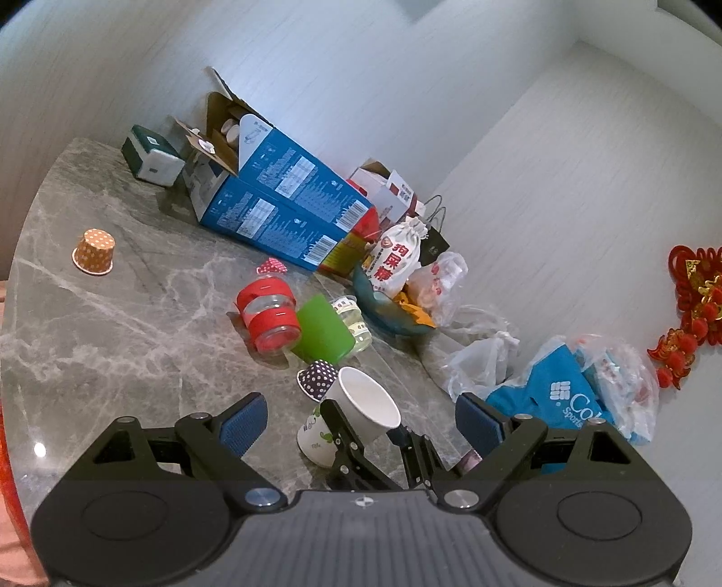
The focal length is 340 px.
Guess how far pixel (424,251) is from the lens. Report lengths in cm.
115.0

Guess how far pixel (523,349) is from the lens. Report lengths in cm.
100.7

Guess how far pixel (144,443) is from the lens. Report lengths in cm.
7.3

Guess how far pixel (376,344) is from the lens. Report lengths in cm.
66.3

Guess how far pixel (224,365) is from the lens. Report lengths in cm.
30.7

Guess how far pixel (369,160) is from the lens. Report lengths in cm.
94.8

